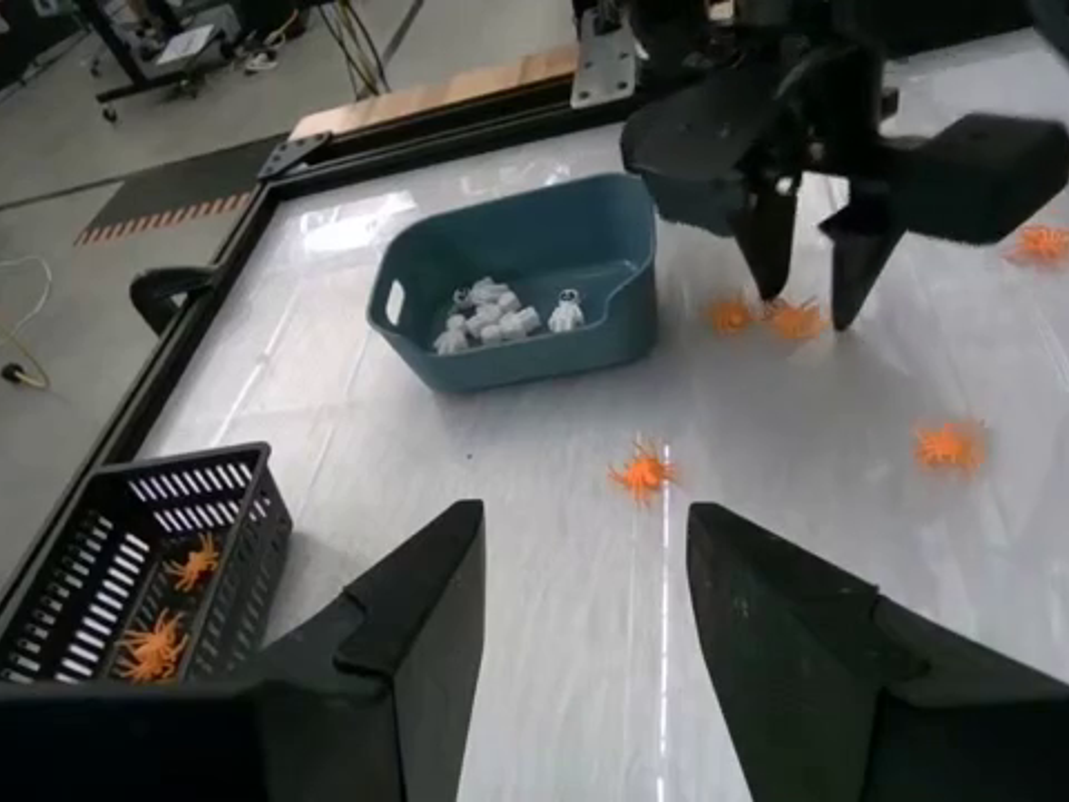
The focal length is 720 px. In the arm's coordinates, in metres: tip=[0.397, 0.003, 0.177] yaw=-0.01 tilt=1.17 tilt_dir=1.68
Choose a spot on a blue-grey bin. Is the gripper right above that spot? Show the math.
Blue-grey bin: pixel (528, 277)
Going straight down, the gripper lands: below the picture
Gap right in the picture ≈ -0.052 m
Gap up in the picture ≈ 0.311 m
Picture right, in the arm's axes = (cos(yaw), sin(yaw)) = (cos(-0.01), sin(-0.01)) = (1.000, -0.010)
Picture up, in the arm's axes = (-sin(yaw), cos(yaw)) = (0.010, 1.000)
Move = gap right × picture right + gap up × picture up = -0.052 × (1.000, -0.010) + 0.311 × (0.010, 1.000) = (-0.049, 0.312) m
Target = tip + move = (0.397, 0.003) + (-0.049, 0.312) = (0.348, 0.315) m
Distance to move = √((-0.049)² + 0.312²) = 0.316 m
Lined up (within 0.02 m)? 0.316 ≥ 0.02, so no
